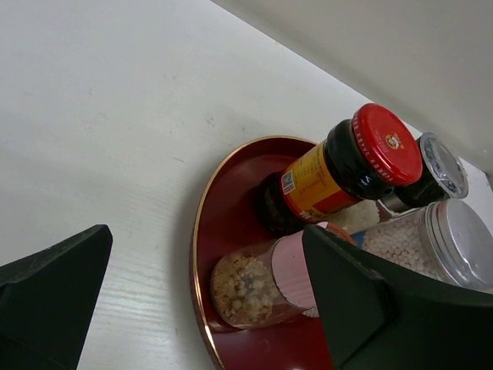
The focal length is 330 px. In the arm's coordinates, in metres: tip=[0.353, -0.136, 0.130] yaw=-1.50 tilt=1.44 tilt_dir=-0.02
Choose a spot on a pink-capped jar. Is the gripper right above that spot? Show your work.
Pink-capped jar: at (260, 282)
Where the gripper would land: (125, 290)
Error right in the picture ≈ 0.074 m
Error up in the picture ≈ 0.002 m
Picture right, in the arm's axes = (cos(yaw), sin(yaw)) = (cos(-1.50), sin(-1.50)) = (0.071, -0.997)
Picture up, in the arm's axes = (-sin(yaw), cos(yaw)) = (0.997, 0.071)
Move = error right × picture right + error up × picture up = 0.074 × (0.071, -0.997) + 0.002 × (0.997, 0.071) = (0.007, -0.074) m
Goal = tip + move = (0.353, -0.136) + (0.007, -0.074) = (0.360, -0.210) m
Length of the move = √(0.007² + (-0.074)²) = 0.074 m
Lined up (within 0.02 m)? 0.074 ≥ 0.02, so no
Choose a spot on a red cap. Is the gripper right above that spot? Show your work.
Red cap: at (386, 144)
Where the gripper would land: (125, 290)
Error right in the picture ≈ 0.127 m
Error up in the picture ≈ 0.083 m
Picture right, in the arm's axes = (cos(yaw), sin(yaw)) = (cos(-1.50), sin(-1.50)) = (0.071, -0.997)
Picture up, in the arm's axes = (-sin(yaw), cos(yaw)) = (0.997, 0.071)
Move = error right × picture right + error up × picture up = 0.127 × (0.071, -0.997) + 0.083 × (0.997, 0.071) = (0.092, -0.121) m
Goal = tip + move = (0.353, -0.136) + (0.092, -0.121) = (0.445, -0.257) m
Length of the move = √(0.092² + (-0.121)²) = 0.152 m
Lined up (within 0.02 m)? 0.152 ≥ 0.02, so no
